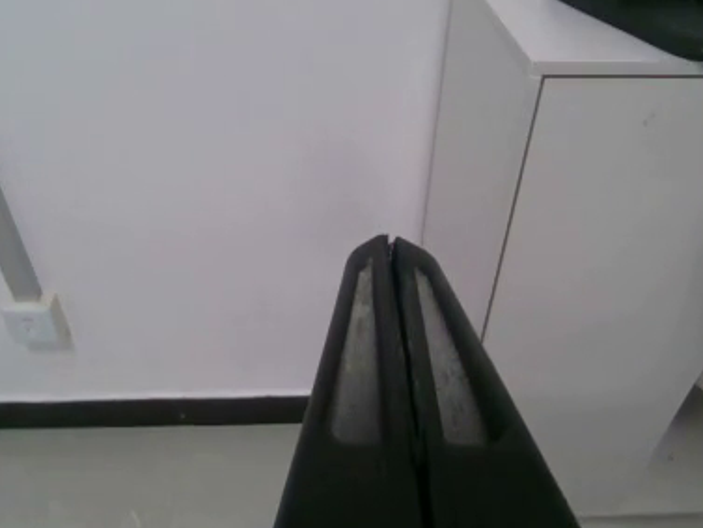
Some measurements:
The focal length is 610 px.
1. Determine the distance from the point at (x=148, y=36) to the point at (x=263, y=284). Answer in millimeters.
Estimated: 389 millimeters.
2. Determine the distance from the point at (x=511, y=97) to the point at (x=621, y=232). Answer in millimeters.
Estimated: 167 millimeters.
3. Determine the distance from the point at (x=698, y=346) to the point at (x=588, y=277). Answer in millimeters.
Estimated: 191 millimeters.
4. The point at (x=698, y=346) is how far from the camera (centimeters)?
66.7 centimeters from the camera.
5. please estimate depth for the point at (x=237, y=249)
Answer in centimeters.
89.7 centimeters from the camera.
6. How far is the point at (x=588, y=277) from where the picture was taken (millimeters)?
586 millimeters or so.
